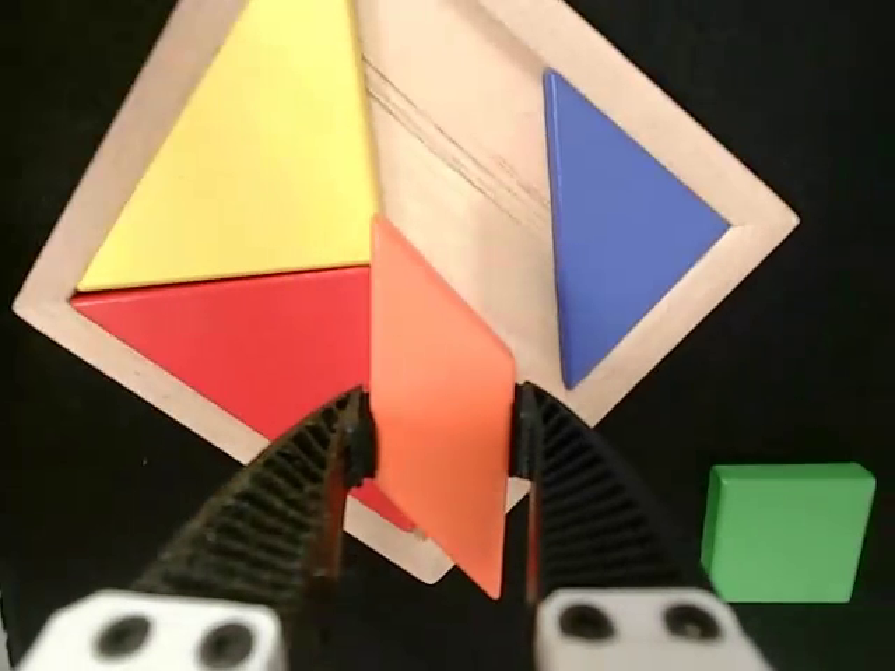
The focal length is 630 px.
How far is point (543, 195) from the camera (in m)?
0.13
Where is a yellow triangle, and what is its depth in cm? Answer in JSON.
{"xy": [252, 168], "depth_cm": 12.5}
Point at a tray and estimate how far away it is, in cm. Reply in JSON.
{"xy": [761, 224], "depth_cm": 12.8}
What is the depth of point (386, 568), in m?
0.17
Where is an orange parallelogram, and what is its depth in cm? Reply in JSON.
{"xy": [434, 351], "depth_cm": 12.3}
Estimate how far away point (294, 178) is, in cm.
12.5
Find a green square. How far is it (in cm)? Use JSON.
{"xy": [783, 531], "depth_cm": 15.2}
